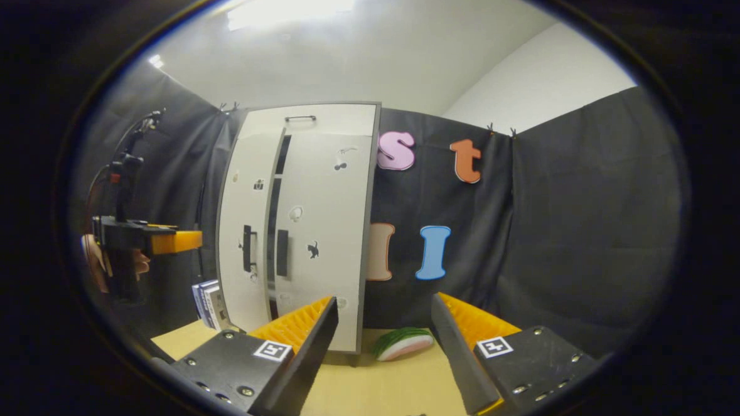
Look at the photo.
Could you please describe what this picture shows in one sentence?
A wide-angle view from a gripper with orange-lined jaws shows a white cabinet with stickers, colourful letters on a black curtain, and a green and white object on a light yellow surface.

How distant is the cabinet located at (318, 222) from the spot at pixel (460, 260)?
0.743 meters

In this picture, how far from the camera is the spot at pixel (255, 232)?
0.546 meters

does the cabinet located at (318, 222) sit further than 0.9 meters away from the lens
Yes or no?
no

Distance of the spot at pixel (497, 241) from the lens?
0.919 meters

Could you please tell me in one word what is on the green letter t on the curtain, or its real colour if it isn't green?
Orange

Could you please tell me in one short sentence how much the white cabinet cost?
I'm afraid the photo can't tell me the cabinet's price.

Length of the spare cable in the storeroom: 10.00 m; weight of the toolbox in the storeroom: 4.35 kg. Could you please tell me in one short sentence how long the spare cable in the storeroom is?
The spare cable in the storeroom is 10.00 m long.

